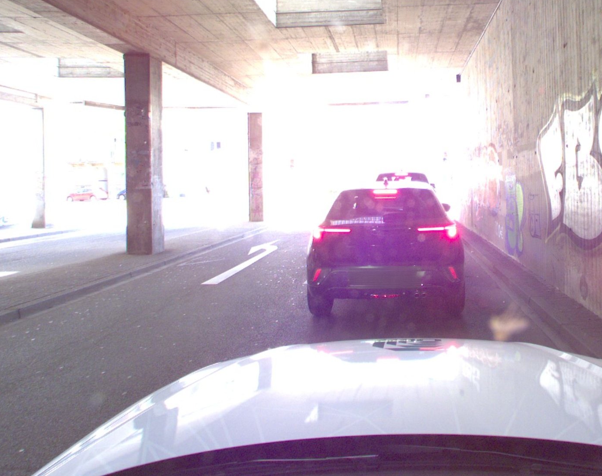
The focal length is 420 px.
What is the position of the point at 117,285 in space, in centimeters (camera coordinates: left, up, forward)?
(260, -64, 732)

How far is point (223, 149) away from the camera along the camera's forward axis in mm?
50476

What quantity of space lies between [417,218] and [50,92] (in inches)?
659

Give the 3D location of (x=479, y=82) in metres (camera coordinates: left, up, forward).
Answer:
(-4.35, 3.72, 9.21)

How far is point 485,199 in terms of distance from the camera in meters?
9.29

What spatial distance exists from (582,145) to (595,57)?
0.92 m

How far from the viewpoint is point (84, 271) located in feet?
26.7

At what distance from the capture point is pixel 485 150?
29.6 ft

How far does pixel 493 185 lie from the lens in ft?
27.3

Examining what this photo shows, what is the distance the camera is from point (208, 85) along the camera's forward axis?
38.6 feet

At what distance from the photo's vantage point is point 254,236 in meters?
12.6

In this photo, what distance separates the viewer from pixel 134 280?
24.6 feet

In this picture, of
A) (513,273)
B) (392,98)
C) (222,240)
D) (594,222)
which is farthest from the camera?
(392,98)

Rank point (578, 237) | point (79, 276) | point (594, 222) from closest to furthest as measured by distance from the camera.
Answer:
point (594, 222)
point (578, 237)
point (79, 276)

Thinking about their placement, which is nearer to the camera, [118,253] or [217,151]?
[118,253]

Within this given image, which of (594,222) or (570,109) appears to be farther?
(570,109)

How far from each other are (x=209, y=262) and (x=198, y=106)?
1154 centimetres

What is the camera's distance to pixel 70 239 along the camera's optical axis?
1489cm

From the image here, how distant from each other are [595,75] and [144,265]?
7647 mm

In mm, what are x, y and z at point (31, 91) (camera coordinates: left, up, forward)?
(8984, 5183, 16688)

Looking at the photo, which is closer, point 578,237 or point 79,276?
point 578,237

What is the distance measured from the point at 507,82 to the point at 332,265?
5087 millimetres

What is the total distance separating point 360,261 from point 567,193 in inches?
105
